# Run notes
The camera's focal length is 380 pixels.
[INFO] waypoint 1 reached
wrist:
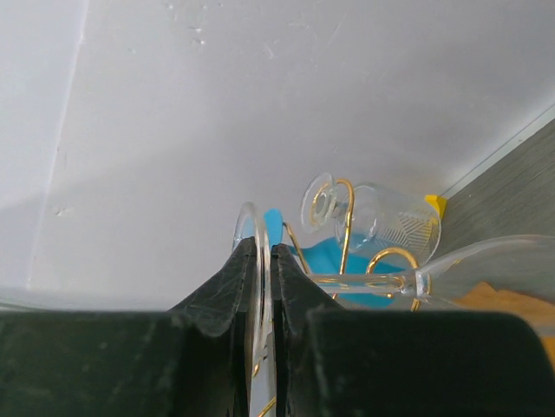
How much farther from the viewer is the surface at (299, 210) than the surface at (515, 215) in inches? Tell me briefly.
5.7 inches, approximately.
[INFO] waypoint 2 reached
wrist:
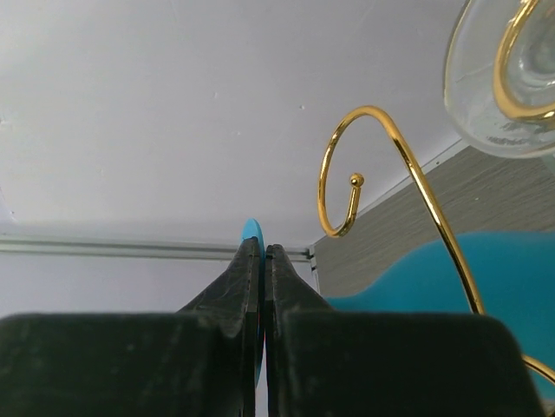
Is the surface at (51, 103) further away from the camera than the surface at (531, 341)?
Yes
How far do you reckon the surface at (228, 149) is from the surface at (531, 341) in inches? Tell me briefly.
Looks like 16.1 inches.
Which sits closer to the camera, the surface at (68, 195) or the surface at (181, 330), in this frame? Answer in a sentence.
The surface at (181, 330) is in front.
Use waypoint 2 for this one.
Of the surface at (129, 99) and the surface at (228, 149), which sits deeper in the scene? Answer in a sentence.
I think the surface at (228, 149).
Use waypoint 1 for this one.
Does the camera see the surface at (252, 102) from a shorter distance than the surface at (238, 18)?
No
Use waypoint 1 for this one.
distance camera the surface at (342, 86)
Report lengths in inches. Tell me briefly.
Somewhere near 19.5 inches.
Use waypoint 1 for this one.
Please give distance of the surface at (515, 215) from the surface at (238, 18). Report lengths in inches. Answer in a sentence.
My estimate is 17.7 inches.
